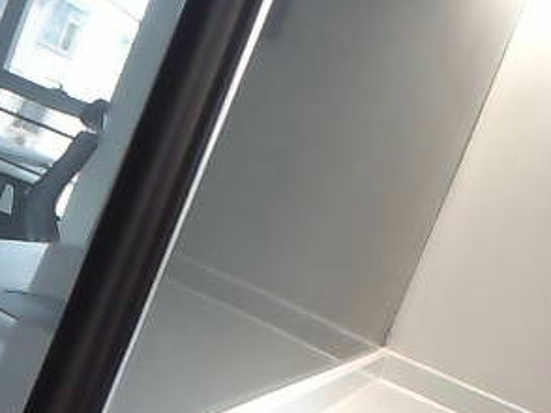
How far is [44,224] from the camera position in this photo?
374 mm

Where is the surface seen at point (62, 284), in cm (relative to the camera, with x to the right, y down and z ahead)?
(-10.2, 3.7, 40.8)

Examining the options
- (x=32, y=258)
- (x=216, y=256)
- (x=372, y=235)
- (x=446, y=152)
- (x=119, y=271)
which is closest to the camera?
(x=119, y=271)

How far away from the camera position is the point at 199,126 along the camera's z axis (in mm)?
241

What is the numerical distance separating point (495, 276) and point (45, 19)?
1154mm

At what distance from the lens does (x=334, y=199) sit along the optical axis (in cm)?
82.4

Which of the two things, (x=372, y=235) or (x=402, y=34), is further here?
(x=372, y=235)

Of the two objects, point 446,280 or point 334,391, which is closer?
point 334,391

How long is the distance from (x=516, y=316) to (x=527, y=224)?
0.149 metres

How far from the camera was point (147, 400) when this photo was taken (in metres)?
0.566

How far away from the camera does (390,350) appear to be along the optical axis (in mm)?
1414

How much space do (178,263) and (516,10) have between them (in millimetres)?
1024

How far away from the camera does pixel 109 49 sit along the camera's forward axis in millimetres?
378

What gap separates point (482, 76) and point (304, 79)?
2.467ft

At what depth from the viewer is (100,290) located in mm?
239

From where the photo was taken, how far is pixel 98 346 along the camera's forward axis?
0.241 m

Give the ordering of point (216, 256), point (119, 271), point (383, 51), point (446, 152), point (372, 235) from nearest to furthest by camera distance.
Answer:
point (119, 271) < point (216, 256) < point (383, 51) < point (372, 235) < point (446, 152)

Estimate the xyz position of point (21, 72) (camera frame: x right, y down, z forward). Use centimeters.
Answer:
(-9.6, -5.1, 32.7)

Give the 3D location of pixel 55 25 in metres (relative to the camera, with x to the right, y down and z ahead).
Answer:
(-0.086, -0.070, 0.338)

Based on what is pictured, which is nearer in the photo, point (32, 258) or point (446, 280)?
point (32, 258)

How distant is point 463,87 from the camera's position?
1.220m

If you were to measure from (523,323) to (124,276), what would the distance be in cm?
121.4

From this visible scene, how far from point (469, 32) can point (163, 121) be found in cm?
96.5
